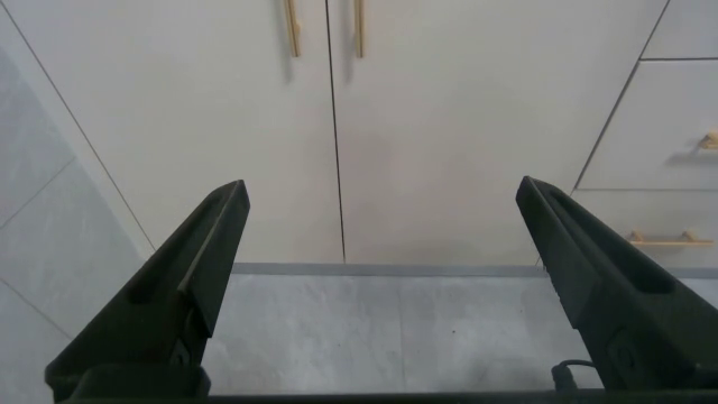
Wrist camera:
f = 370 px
What's the depth to the cabinet doors located at column 336, row 124? Reply in plain English.
Answer: The cabinet doors located at column 336, row 124 has a depth from the camera of 54.4 centimeters.
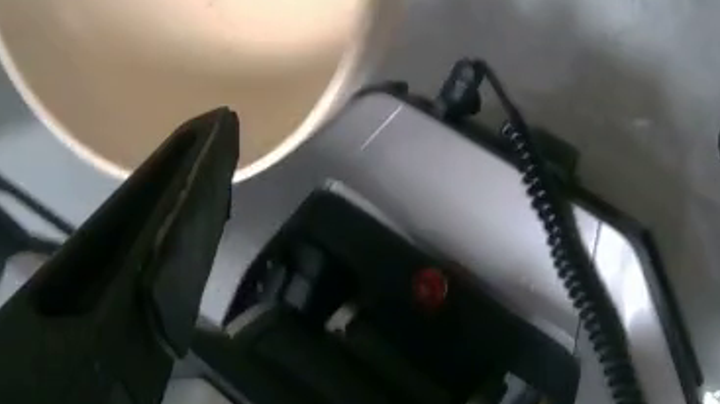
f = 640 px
What's the depth to the point at column 409, row 191? Reply in plain English.
Answer: The point at column 409, row 191 has a depth from the camera of 53.2 centimeters.
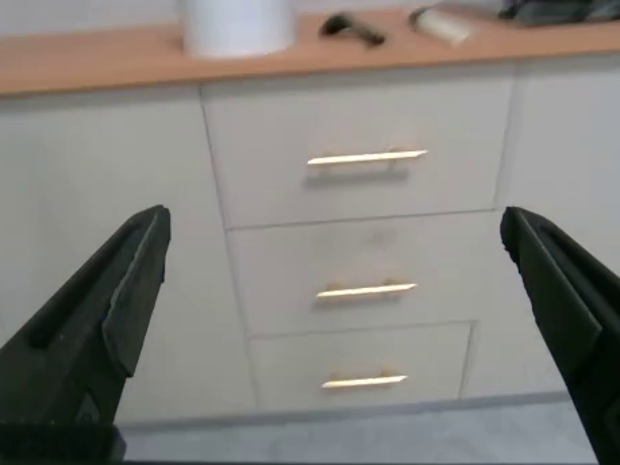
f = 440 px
What's the depth to the holder located at column 234, row 18? Reply in plain English.
Answer: The holder located at column 234, row 18 has a depth from the camera of 51.0 centimeters.
